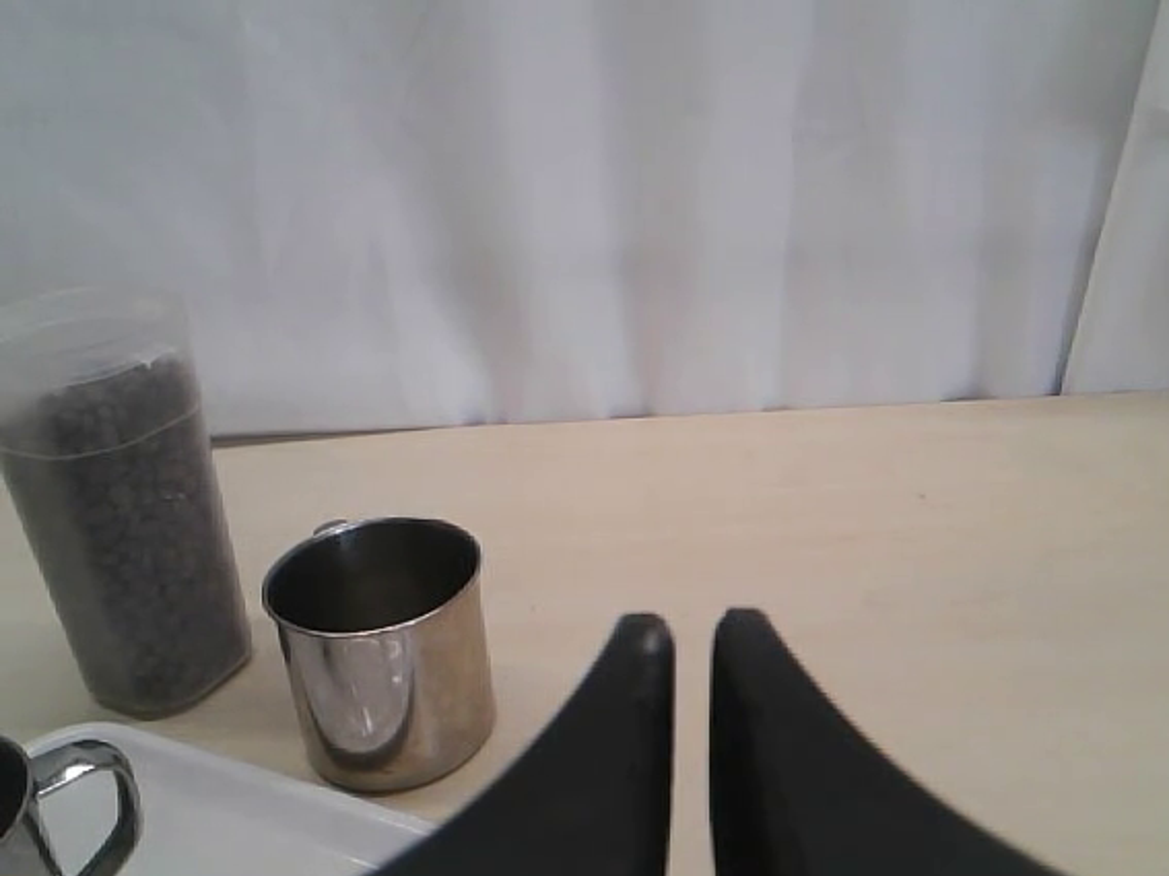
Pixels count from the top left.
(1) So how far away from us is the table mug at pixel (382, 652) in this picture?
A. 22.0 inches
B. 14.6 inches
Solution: B.
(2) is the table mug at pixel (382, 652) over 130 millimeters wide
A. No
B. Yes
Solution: A.
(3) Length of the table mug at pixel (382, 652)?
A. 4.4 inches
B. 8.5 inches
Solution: A.
